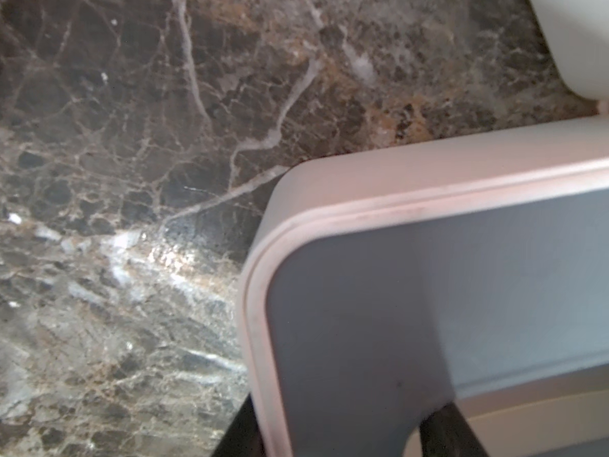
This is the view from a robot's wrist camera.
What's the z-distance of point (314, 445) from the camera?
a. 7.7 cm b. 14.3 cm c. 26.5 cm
a
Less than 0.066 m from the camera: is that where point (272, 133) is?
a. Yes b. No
b
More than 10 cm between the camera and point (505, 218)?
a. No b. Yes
a
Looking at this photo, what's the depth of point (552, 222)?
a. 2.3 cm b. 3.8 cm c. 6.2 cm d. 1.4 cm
c
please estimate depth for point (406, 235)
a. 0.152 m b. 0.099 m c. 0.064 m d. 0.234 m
c
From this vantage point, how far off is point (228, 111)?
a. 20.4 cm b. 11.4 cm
b
